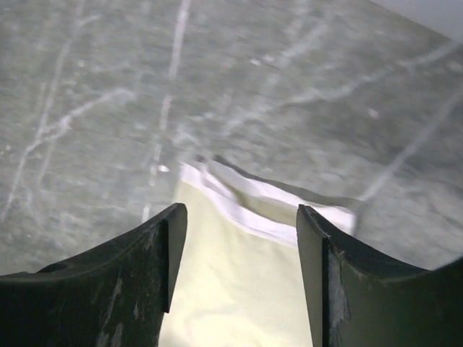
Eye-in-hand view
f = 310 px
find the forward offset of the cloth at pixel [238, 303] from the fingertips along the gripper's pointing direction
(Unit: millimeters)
7 millimeters
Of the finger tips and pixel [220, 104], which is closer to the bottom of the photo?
the finger tips
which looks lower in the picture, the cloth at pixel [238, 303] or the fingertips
the cloth at pixel [238, 303]
